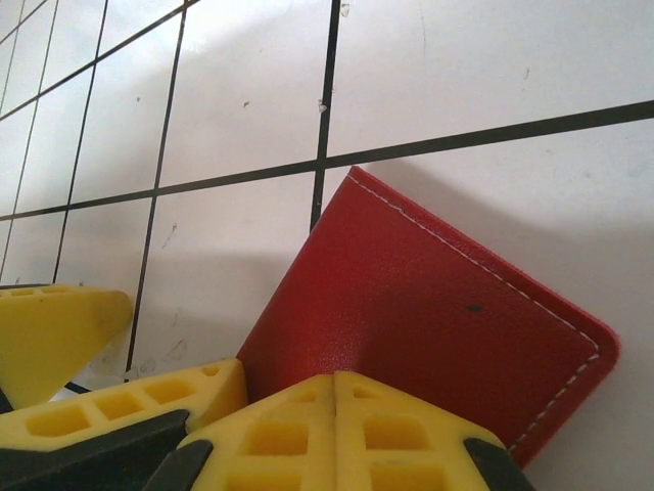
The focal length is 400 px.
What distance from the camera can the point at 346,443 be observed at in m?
0.063

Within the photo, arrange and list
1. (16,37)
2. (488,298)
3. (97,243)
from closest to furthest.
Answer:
(488,298), (97,243), (16,37)

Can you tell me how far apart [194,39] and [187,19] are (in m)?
0.018

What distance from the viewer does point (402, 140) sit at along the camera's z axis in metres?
0.118

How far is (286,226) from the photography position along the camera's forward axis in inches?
5.47

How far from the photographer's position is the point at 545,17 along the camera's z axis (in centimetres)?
10.0

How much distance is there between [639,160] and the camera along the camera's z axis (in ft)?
0.274

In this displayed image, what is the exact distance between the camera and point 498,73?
0.342 ft

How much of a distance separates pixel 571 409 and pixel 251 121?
0.457 feet

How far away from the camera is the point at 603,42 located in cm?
9.1

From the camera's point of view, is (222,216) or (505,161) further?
(222,216)

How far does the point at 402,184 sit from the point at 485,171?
0.023 meters

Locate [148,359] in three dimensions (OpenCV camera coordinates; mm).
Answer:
(-77, 47, 174)

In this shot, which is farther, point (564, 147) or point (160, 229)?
point (160, 229)

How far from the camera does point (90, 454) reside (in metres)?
0.071

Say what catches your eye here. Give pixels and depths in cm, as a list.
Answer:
- card holder (429, 307): 9.2 cm

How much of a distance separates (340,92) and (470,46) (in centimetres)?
4.3

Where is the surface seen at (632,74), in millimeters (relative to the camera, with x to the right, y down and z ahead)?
(66, -38, 87)
